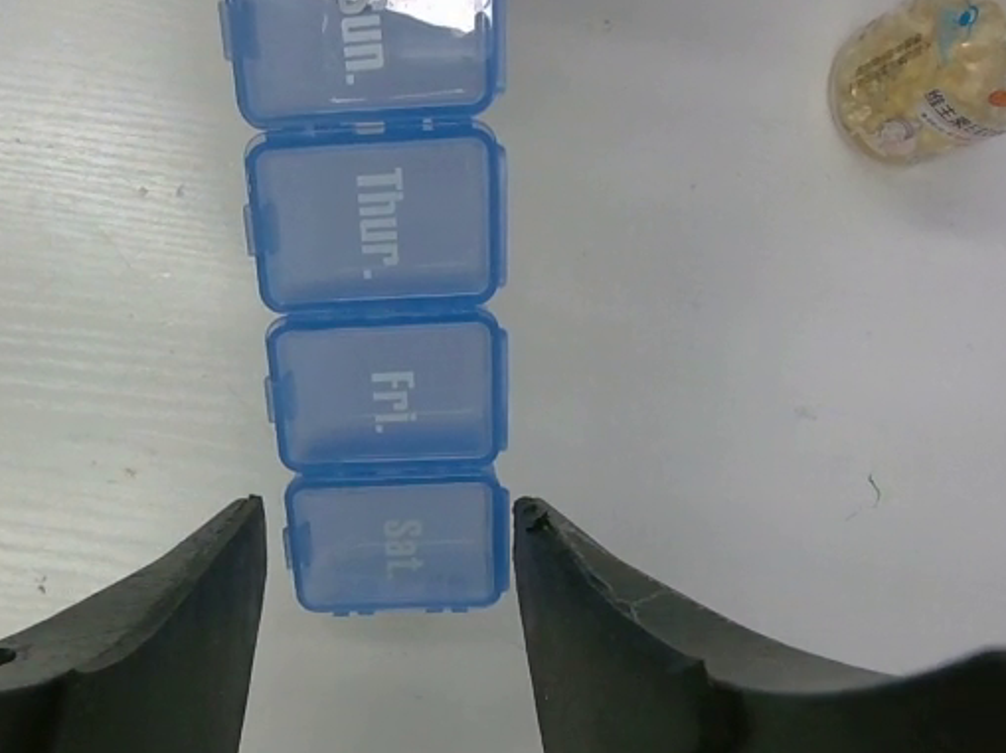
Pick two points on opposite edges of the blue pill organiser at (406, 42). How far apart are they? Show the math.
Physical span ≈ 3.9 cm
Opposite edges: (224, 38), (501, 38)
Span in the image = 501 - 224 = 277 px
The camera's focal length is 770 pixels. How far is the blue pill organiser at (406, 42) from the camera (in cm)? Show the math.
Depth = focal length · physical span / span in the image = 770 · 3.9 / 277 = 10.8 cm
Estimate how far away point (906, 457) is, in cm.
26.2
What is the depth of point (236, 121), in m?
0.222
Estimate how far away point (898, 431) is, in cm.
26.1
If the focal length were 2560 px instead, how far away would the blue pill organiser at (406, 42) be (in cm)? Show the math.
Depth = focal length · physical span / span in the image = 2560 · 3.9 / 277 = 36.0 cm
